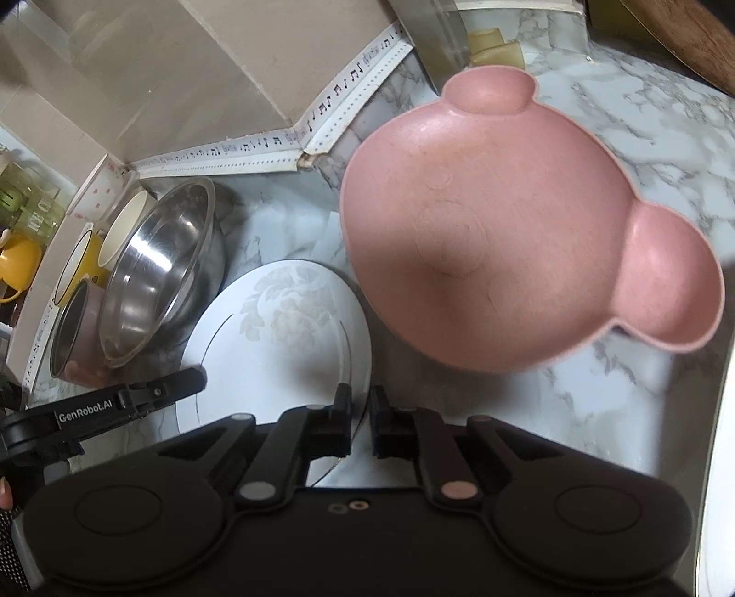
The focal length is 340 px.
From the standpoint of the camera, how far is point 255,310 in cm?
20.8

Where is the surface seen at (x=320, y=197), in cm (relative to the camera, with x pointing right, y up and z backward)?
(-2.8, 8.0, -23.0)

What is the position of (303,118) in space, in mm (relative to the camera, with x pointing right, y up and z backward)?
(-35, 122, -189)

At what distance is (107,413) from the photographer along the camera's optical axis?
0.135 m

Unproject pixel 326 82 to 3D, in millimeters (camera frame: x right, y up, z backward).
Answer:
(-23, 154, -192)

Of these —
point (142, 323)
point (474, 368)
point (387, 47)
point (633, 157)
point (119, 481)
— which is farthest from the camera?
point (142, 323)

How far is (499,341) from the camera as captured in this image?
15.0 cm

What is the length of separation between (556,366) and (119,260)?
39.6 centimetres

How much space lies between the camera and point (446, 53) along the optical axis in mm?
237

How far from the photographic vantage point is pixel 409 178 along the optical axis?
21.5 cm

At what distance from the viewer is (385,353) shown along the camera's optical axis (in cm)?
17.3

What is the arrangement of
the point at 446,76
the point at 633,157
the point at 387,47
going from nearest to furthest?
the point at 633,157
the point at 387,47
the point at 446,76

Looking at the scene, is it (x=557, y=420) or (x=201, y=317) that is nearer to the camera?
(x=557, y=420)

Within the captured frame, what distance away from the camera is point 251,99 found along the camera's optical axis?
0.566 feet

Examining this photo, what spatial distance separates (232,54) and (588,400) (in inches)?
9.87

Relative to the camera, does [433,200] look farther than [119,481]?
Yes

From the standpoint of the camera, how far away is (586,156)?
14.7 centimetres

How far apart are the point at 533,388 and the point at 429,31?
28.3 centimetres

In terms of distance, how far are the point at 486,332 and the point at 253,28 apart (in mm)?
211

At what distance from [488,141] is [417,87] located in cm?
9.7

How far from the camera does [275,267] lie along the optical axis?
210mm

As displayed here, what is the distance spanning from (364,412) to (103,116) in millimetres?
448
